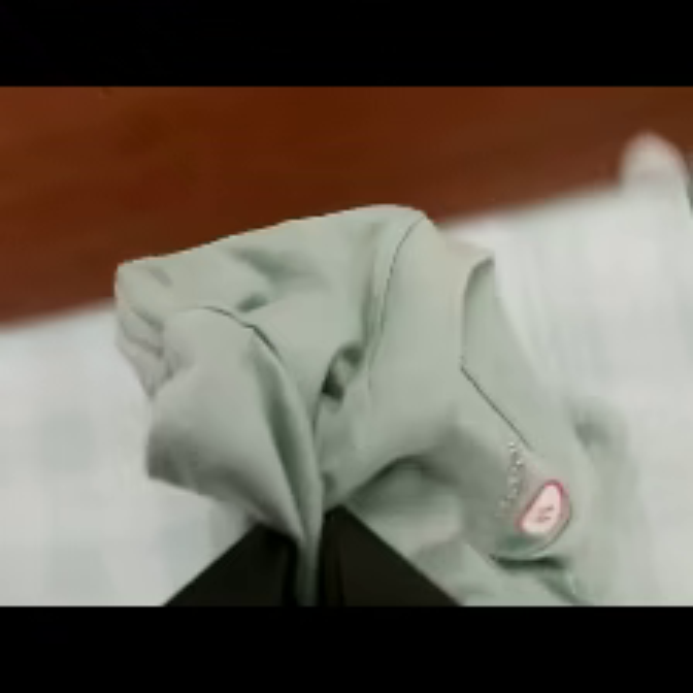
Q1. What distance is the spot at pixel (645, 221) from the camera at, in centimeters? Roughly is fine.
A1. It's roughly 40 centimeters from the lens.

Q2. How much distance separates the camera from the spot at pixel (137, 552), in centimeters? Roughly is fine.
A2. Roughly 43 centimeters.

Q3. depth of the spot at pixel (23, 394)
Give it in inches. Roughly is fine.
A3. Close to 18 inches.

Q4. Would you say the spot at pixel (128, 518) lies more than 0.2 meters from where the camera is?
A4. Yes.

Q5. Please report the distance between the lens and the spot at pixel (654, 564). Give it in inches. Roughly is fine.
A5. About 15 inches from the camera.

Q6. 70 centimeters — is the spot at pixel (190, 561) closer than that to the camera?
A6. Yes.

